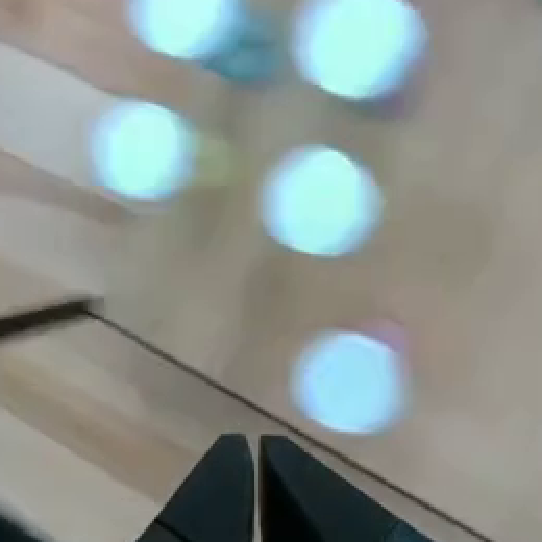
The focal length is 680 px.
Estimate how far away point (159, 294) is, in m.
0.263
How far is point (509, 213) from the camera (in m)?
0.214
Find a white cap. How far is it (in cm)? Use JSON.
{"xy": [142, 144], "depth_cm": 18.9}
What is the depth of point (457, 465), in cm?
23.5
